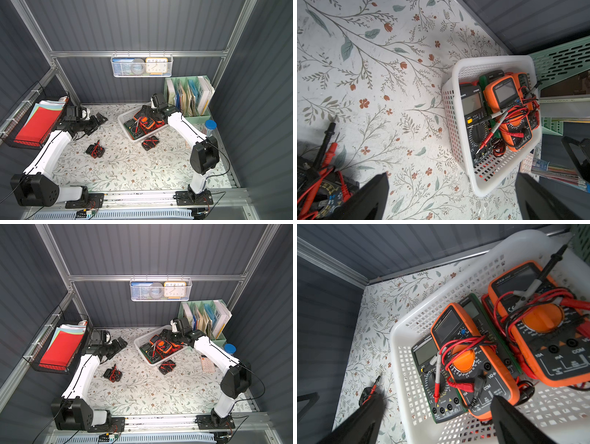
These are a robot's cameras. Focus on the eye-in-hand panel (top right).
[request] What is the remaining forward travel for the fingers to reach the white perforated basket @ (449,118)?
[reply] 217 mm
